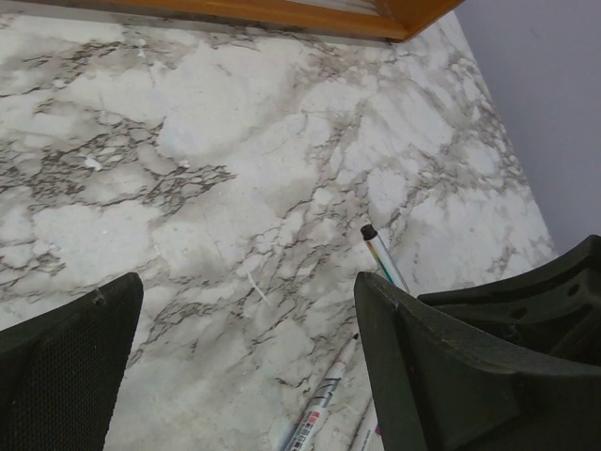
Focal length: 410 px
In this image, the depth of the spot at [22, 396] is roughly 2.8 inches.
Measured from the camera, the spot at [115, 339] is 4.7 inches away.
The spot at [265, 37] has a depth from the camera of 13.2 inches.
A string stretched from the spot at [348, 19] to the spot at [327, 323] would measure 11.2 inches.
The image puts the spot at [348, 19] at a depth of 15.4 inches.
